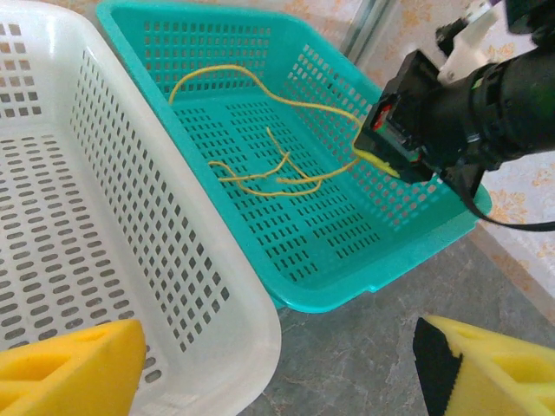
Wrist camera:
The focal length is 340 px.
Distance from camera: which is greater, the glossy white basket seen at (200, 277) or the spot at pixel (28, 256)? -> the spot at pixel (28, 256)
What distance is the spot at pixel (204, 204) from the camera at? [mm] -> 204 millimetres
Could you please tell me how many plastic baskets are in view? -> Two baskets
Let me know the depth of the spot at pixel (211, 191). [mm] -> 213 millimetres
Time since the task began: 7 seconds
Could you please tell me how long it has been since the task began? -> It has been 7 seconds since the task began.
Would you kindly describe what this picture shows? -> A black robotic gripper holds a yellow cord over a teal plastic basket, with a white basket beside it and yellow gripper fingers at the bottom edge.
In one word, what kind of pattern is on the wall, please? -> Floral
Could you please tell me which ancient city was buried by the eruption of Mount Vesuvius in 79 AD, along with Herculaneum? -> Pompeii
